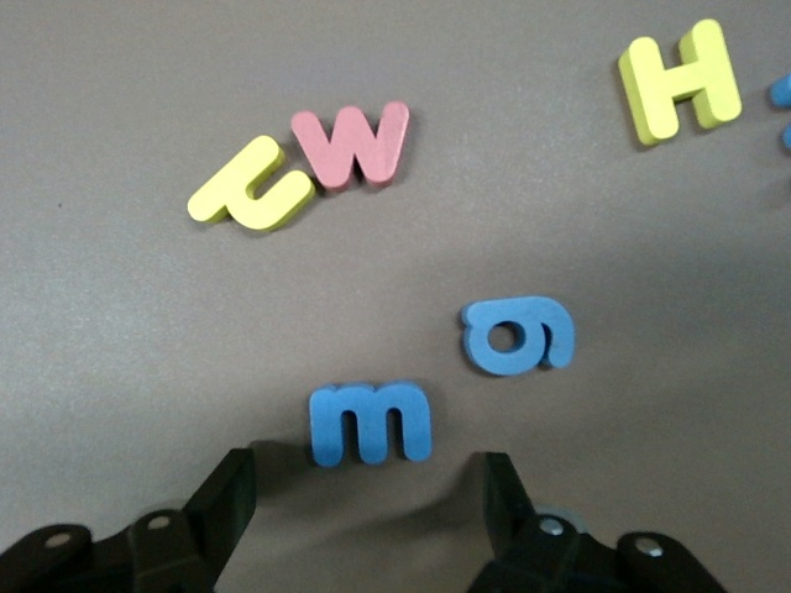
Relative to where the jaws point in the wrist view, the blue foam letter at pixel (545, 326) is fifty-six millimetres up.
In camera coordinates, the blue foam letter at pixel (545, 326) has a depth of one hundred forty-nine millimetres.
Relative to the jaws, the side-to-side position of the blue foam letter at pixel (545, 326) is fifty-six millimetres to the right.
